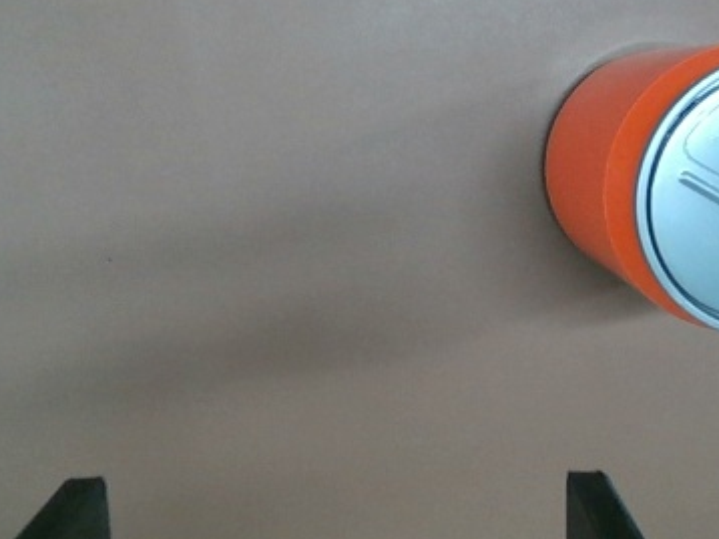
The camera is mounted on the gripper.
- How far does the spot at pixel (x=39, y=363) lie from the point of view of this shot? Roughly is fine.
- 66 centimetres.
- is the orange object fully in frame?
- No, cut off at the right edge.
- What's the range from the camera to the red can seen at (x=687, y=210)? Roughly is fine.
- 43 centimetres.
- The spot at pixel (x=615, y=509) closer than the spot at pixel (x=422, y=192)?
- Yes.
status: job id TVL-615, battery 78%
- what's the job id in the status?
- The job id is TVL-615.
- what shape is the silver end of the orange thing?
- It's round.
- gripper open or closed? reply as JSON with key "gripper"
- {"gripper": "open"}
